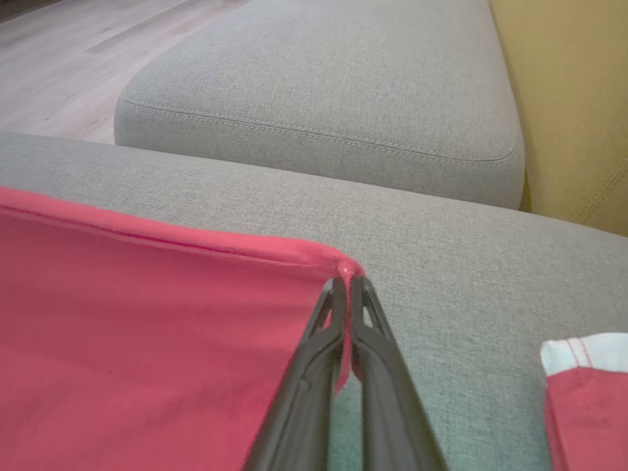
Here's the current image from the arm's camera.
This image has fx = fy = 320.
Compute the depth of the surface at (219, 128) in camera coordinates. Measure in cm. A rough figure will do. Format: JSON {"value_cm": 40}
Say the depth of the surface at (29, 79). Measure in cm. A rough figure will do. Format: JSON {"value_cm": 130}
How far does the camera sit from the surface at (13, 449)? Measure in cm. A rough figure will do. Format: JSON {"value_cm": 12}
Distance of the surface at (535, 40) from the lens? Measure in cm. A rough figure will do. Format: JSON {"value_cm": 51}
